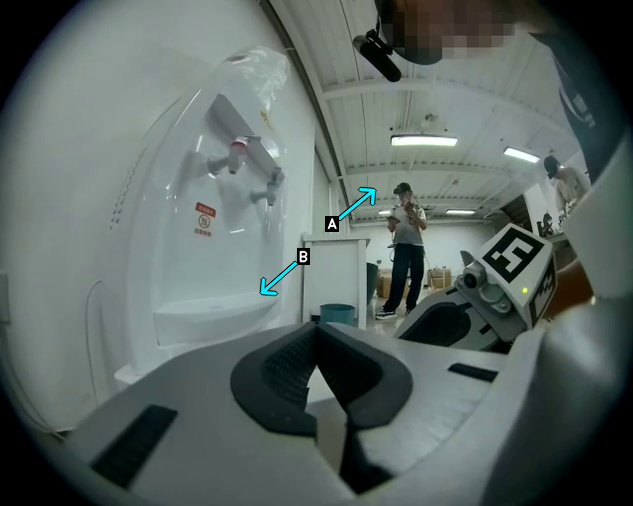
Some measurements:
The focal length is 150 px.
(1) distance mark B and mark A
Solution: 460 cm
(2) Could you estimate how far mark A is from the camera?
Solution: 409 cm
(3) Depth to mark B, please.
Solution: 31 cm
